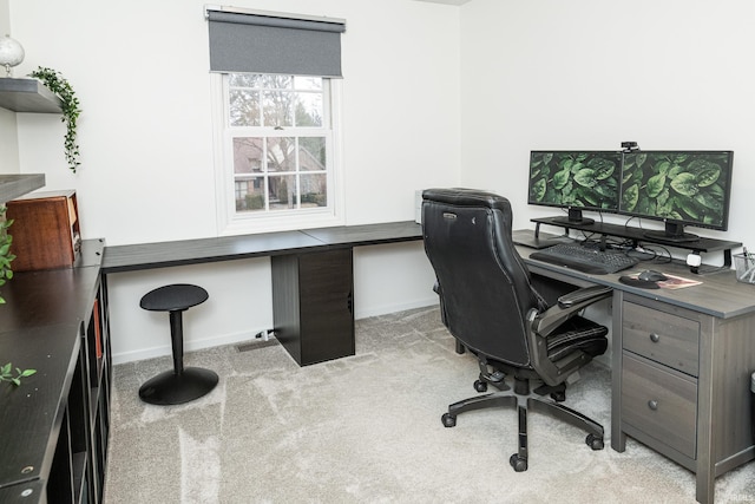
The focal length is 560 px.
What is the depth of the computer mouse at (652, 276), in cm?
226.0
